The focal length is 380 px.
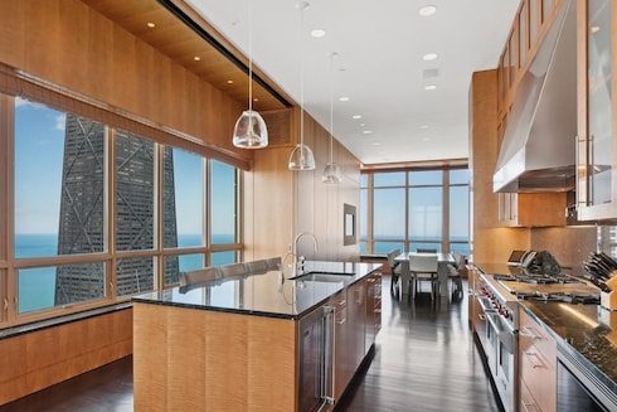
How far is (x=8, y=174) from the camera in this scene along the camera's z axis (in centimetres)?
299

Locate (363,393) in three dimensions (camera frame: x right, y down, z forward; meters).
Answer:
(0.45, 1.56, 3.15)

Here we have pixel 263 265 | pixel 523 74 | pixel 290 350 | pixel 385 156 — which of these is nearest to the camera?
pixel 290 350

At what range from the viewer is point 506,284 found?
3.07 metres

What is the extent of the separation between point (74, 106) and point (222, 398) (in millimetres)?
2936

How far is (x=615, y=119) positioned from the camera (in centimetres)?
143

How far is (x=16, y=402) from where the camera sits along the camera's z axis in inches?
106

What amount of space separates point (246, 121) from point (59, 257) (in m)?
2.24

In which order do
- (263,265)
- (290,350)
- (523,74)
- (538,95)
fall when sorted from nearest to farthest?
(290,350), (538,95), (523,74), (263,265)

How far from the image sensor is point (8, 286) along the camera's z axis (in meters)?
2.91

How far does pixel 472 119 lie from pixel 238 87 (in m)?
3.27

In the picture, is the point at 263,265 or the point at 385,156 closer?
the point at 263,265

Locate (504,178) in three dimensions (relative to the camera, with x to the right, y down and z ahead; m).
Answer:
(1.47, -0.20, 3.09)

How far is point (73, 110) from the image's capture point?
11.2ft

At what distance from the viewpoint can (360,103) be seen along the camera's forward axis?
6.45m

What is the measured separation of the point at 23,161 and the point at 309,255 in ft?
16.5

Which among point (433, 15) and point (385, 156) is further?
point (385, 156)

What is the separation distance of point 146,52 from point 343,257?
249 inches

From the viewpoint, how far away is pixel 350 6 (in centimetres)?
369

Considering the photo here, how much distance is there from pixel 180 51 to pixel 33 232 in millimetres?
2617

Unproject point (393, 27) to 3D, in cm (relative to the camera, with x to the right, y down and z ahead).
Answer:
(83, -178, 407)

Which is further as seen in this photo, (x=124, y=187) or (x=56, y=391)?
(x=124, y=187)

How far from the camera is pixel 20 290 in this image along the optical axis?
9.94 ft
